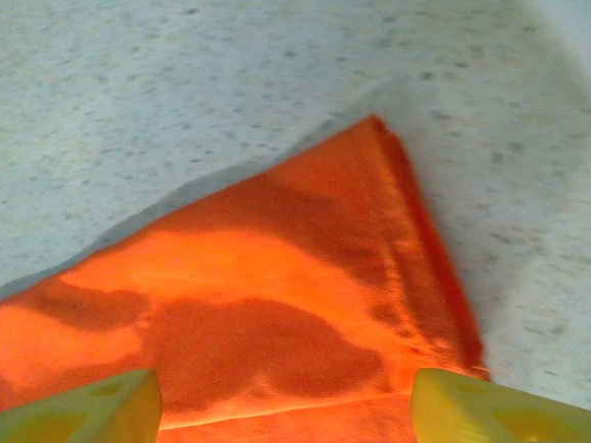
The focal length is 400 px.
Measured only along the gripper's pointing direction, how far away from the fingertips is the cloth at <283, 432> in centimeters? 6.5
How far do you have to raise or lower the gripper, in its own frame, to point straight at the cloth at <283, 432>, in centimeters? down: 9.8
